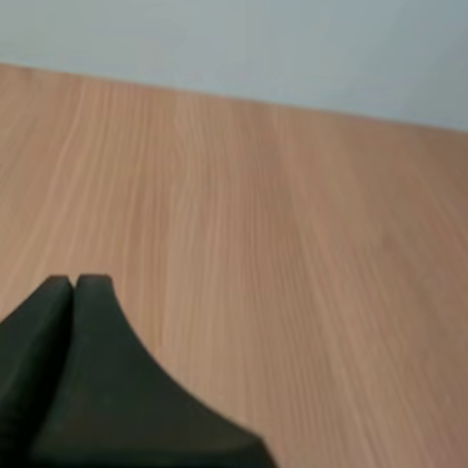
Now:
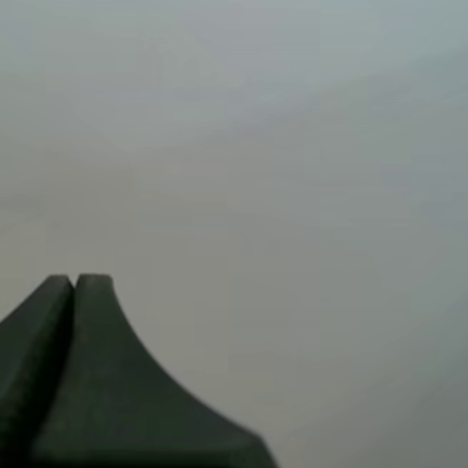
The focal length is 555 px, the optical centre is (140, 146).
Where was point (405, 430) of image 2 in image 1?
out of view
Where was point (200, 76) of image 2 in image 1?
out of view
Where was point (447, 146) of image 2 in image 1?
out of view
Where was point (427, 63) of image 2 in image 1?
out of view
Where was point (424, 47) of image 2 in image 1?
out of view
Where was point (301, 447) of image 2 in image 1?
out of view
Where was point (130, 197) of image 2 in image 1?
out of view
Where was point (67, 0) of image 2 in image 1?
out of view
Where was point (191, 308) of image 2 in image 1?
out of view
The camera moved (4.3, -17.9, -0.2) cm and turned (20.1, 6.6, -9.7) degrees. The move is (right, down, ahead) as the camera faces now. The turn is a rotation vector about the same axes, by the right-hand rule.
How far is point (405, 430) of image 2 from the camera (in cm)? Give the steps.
Match in image 1: out of view, so can't triangulate
Estimated depth ≈ 45.8 cm
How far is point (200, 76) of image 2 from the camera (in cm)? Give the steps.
Match in image 1: out of view, so can't triangulate
Estimated depth ≈ 40.2 cm
